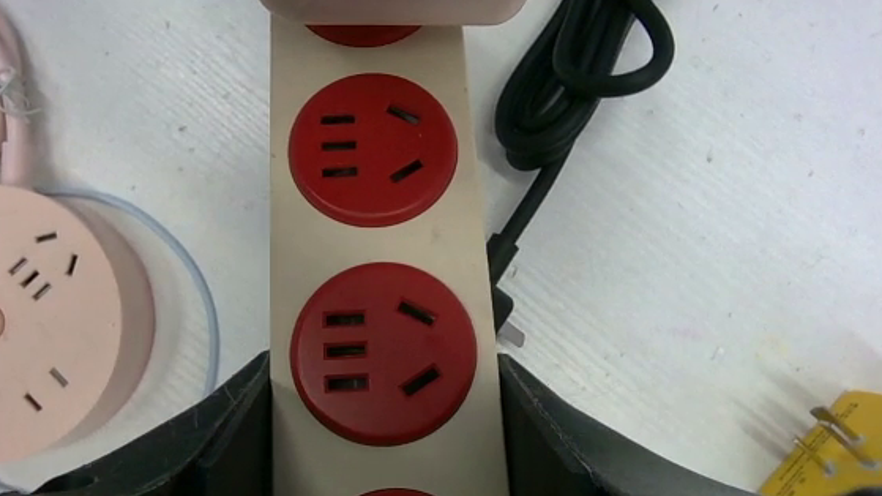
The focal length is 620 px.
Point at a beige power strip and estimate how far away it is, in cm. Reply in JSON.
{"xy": [455, 465], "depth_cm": 12.0}
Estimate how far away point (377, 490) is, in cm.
11.8
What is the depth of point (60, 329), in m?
0.22
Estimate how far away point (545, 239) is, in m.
0.25
